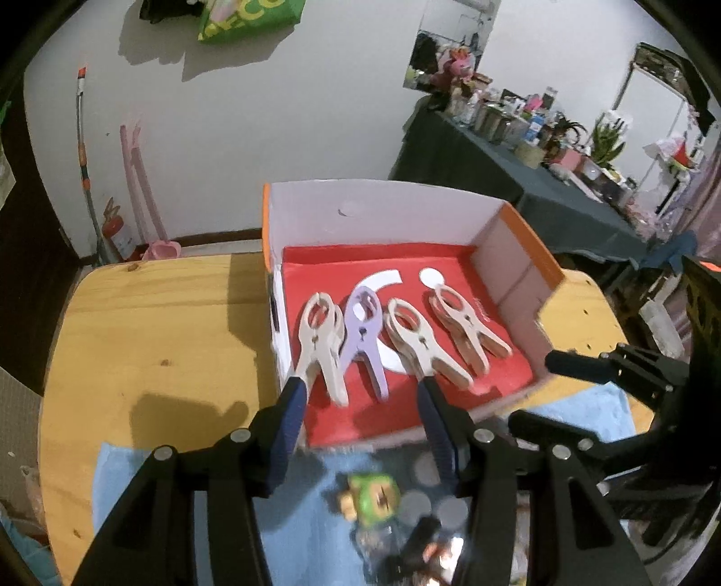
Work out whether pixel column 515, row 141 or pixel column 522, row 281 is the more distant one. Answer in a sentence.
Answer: The farther one is pixel column 515, row 141.
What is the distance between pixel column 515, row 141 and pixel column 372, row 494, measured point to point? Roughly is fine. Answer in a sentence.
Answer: My estimate is 105 centimeters.
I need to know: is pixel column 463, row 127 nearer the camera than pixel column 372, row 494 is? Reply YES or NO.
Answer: NO
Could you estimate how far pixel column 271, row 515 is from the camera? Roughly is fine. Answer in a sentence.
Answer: It's roughly 17 centimeters from the lens.
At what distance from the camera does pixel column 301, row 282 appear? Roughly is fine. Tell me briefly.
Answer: Roughly 30 centimeters from the viewpoint.
